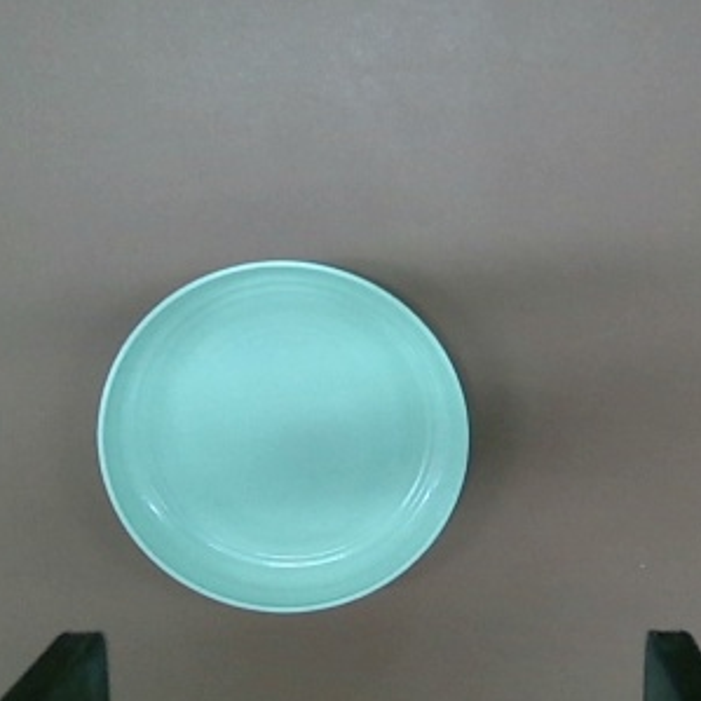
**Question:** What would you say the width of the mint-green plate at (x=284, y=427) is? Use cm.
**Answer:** It measures about 19.6 centimeters.

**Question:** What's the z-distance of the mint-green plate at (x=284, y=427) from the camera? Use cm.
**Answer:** Depth: 50.7 centimeters.

